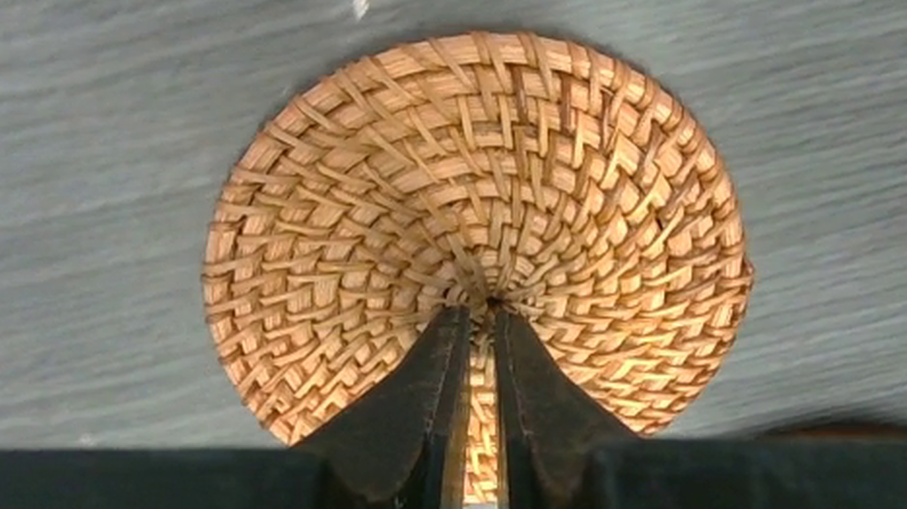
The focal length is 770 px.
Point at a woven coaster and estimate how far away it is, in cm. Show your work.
Pixel: (486, 171)
Opposite edges: (225, 363), (718, 157)
Span in the image = sqrt((718 - 225)**2 + (363 - 157)**2) = 534 px
Actual span ~ 10.2 cm
Distance from the camera = focal length * actual span / span in the image = 770 * 10.2 / 534 = 14.7 cm
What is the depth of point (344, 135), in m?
0.13
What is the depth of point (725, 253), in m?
0.15
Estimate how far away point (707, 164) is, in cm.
14.1
